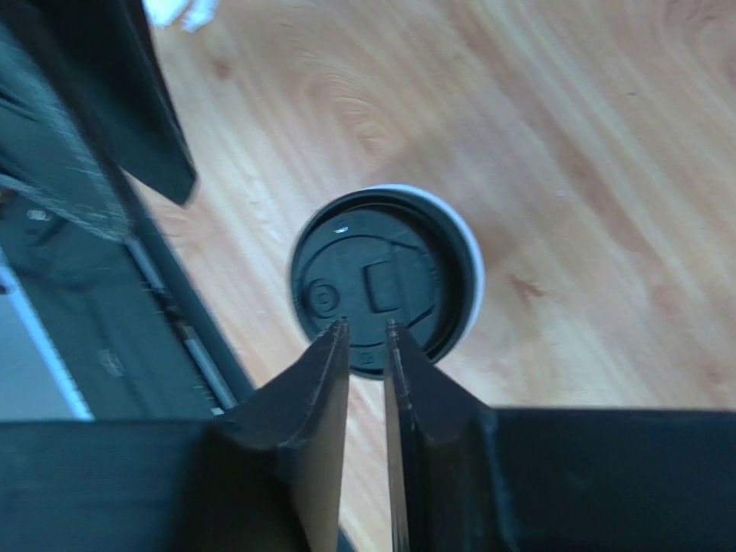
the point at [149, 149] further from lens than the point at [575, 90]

no

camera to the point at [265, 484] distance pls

4.9 cm

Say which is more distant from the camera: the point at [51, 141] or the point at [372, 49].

the point at [372, 49]

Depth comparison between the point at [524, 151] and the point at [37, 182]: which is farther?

the point at [524, 151]

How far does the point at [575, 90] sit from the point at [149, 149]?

23.7 cm

